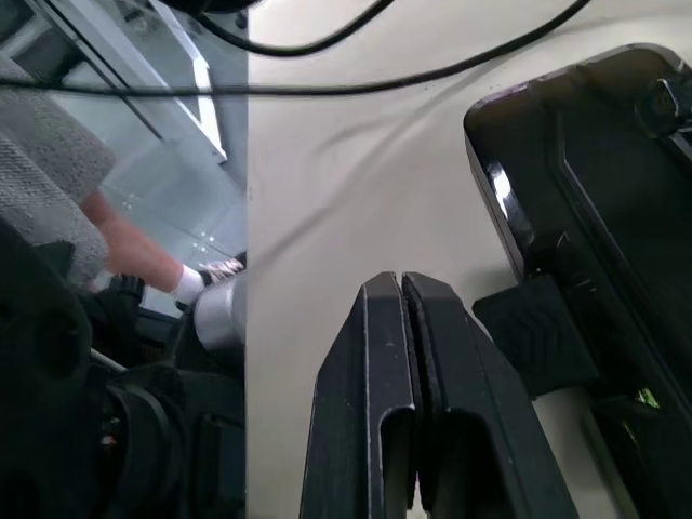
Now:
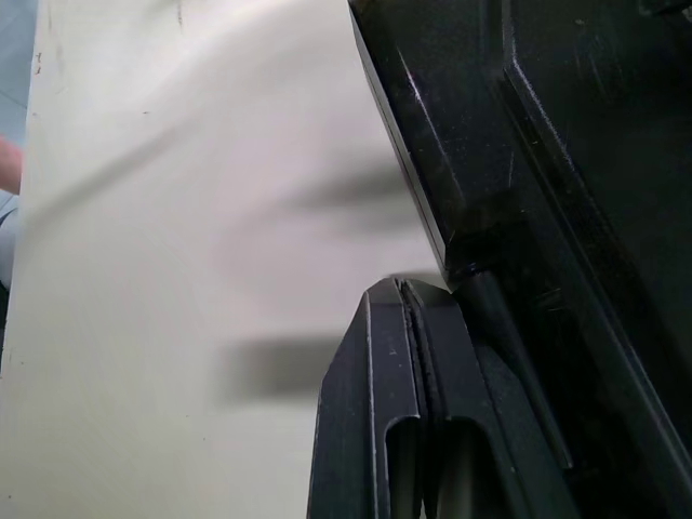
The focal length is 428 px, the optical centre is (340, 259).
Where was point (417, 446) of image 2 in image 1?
on the gripper
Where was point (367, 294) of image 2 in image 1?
on the gripper
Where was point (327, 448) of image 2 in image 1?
on the gripper
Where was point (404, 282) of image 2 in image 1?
on the gripper
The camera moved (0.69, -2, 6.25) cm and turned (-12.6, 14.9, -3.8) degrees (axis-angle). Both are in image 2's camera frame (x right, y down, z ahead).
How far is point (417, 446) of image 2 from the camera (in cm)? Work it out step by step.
Match in image 1: it moves with the camera, so can't triangulate
Estimated depth: about 5.9 cm
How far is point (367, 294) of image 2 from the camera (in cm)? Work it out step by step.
Match in image 1: it moves with the camera, so can't triangulate
Estimated depth: about 8.7 cm
